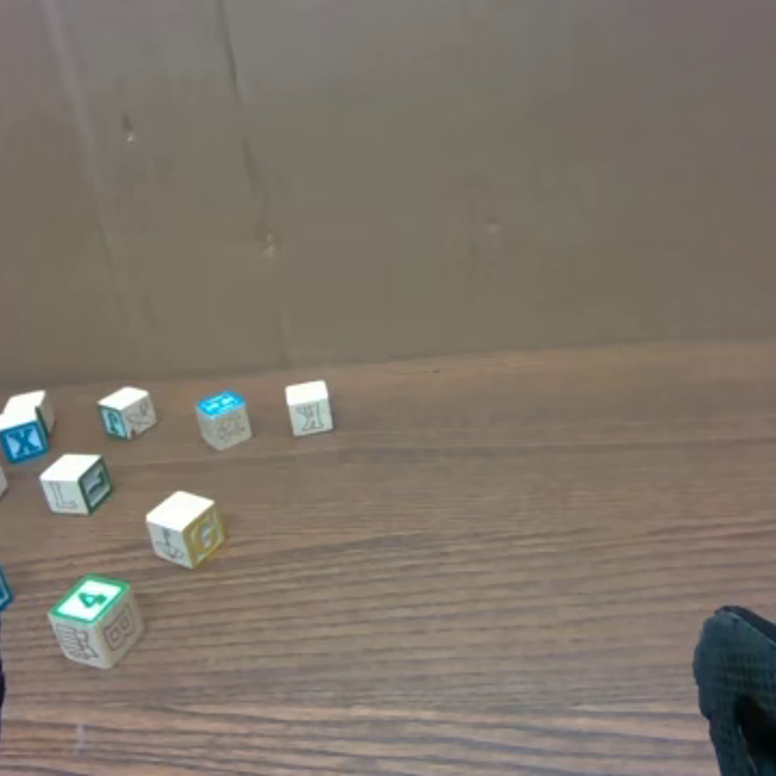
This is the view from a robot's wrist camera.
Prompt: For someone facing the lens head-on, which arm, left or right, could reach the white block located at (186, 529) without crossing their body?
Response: right

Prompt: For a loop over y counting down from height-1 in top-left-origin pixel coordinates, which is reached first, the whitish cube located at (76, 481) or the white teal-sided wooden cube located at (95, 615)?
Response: the white teal-sided wooden cube

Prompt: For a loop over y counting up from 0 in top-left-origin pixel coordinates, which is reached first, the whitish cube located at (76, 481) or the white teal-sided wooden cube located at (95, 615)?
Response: the whitish cube

